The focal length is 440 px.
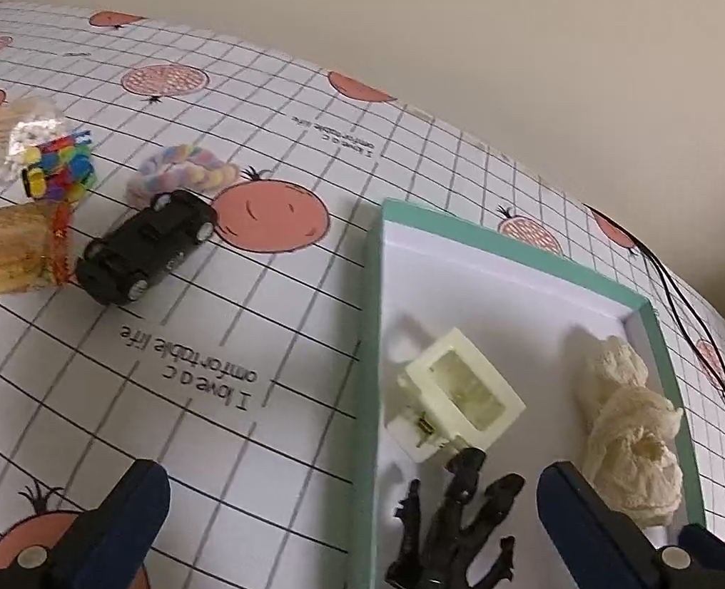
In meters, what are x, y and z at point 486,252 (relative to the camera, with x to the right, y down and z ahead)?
(0.078, -0.028, 0.271)

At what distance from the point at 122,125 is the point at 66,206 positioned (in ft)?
0.322

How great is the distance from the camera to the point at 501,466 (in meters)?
0.200

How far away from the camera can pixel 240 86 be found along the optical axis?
0.329 meters

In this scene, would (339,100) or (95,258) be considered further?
(339,100)

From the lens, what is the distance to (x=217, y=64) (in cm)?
34.3

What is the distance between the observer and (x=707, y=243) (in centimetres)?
42.9

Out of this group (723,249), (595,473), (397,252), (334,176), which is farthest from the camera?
(723,249)

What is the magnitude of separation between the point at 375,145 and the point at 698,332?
0.388 meters

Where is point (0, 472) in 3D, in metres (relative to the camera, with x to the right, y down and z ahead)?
(-0.147, 0.067, 0.121)

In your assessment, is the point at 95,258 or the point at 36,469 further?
the point at 95,258

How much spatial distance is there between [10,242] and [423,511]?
9.02 inches

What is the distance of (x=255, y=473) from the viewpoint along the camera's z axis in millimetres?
163

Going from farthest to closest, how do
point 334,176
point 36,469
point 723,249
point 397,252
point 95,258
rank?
point 723,249 > point 334,176 > point 397,252 > point 95,258 > point 36,469

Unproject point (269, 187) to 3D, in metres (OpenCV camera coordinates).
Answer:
(-0.057, -0.068, 0.264)

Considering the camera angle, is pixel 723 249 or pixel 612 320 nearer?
pixel 612 320

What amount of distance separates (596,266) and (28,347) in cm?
41.1

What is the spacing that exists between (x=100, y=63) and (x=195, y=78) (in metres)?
0.099

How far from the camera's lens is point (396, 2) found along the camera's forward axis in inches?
14.49

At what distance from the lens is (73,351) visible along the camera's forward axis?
6.44 inches

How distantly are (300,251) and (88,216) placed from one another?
124 millimetres

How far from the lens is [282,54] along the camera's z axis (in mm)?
382

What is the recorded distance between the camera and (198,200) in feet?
0.676
